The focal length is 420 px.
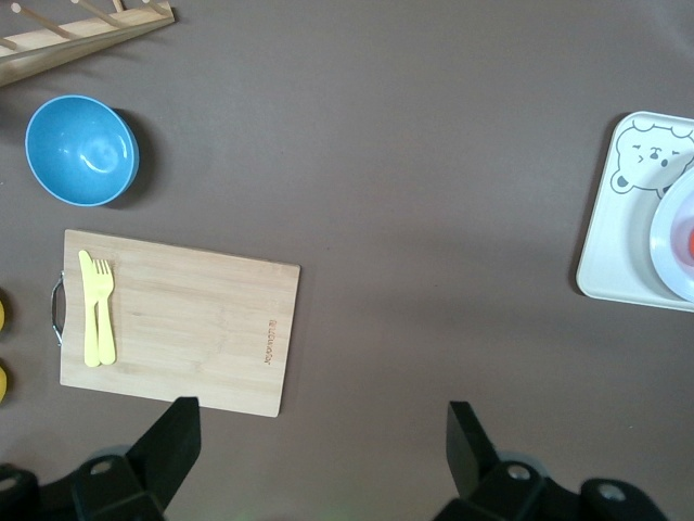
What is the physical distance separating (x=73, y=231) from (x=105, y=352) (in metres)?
0.18

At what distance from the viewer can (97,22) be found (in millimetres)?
509

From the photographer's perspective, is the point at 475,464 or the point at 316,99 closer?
the point at 475,464

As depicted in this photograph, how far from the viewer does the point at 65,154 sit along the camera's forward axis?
1.792 feet

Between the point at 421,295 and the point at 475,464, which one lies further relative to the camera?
the point at 421,295

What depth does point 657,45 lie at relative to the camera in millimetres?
561

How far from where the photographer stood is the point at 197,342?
61.6 centimetres

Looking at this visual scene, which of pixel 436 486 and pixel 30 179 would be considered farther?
pixel 436 486

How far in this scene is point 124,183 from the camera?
53.5cm

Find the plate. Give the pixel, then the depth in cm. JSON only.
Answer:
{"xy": [675, 233], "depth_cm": 61.1}

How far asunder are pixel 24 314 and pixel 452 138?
2.197ft

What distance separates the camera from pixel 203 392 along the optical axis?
63.2 cm

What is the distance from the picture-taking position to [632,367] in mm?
649

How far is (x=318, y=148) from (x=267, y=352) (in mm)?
303

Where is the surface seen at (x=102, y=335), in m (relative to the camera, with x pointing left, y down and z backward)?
(0.359, 0.102, -0.604)

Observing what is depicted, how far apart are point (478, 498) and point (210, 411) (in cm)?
63.0

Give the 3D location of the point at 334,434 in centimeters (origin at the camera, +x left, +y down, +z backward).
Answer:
(2.5, 26.7, -66.1)

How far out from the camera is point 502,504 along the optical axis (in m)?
0.09
